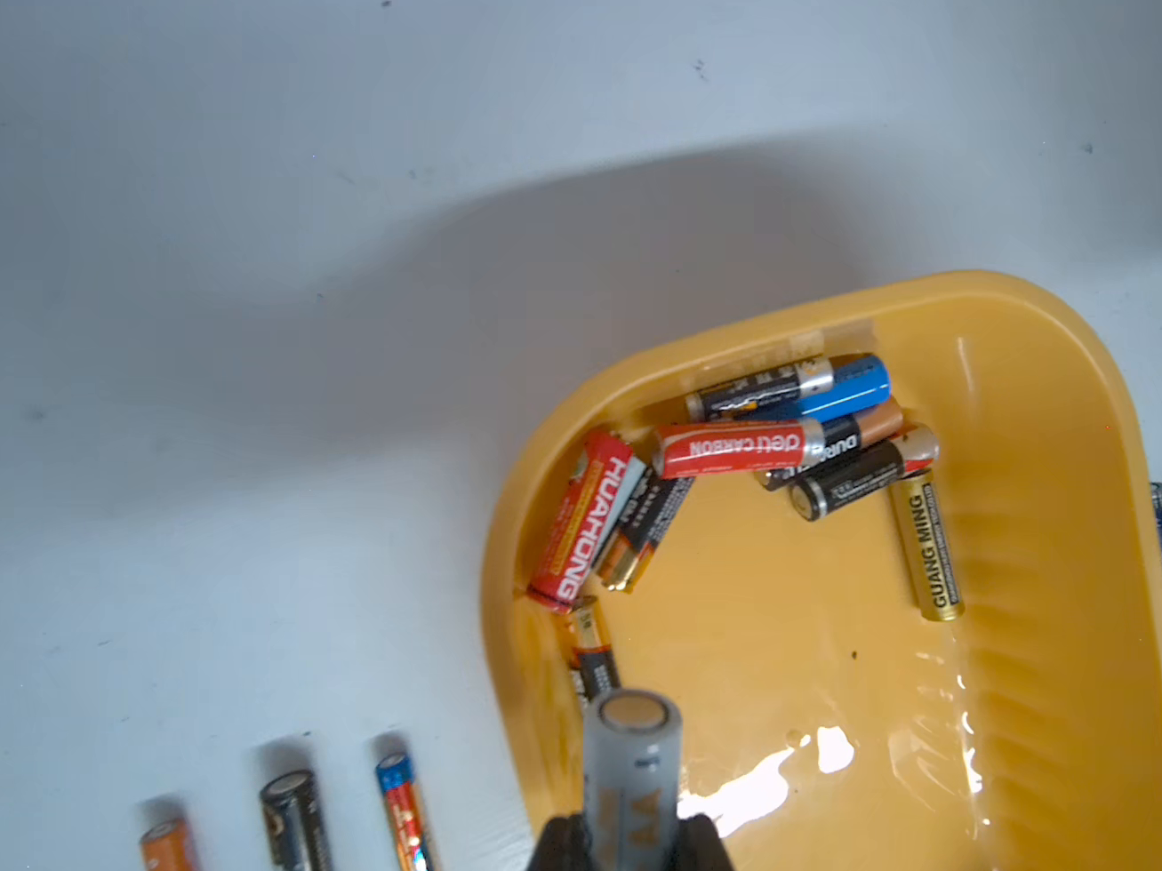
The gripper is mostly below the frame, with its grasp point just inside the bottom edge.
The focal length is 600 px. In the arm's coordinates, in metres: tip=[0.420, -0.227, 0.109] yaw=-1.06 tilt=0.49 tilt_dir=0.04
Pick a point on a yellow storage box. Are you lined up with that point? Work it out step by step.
Yellow storage box: at (1099, 459)
Spot straight below the gripper: (633, 838)
Error right in the image ≈ 0.129 m
Error up in the image ≈ 0.057 m
Image right, in the arm's axes = (cos(yaw), sin(yaw)) = (cos(-1.06), sin(-1.06)) = (0.489, -0.872)
Image up, in the arm's axes = (-sin(yaw), cos(yaw)) = (0.872, 0.489)
Move = error right · image right + error up · image up = 0.129 · (0.489, -0.872) + 0.057 · (0.872, 0.489) = (0.113, -0.085) m
Target = tip + move = (0.420, -0.227) + (0.113, -0.085) = (0.533, -0.312) m
Length of the move = √(0.113² + (-0.085)²) = 0.141 m
Lined up (within 0.02 m)? 0.141 ≥ 0.02, so no
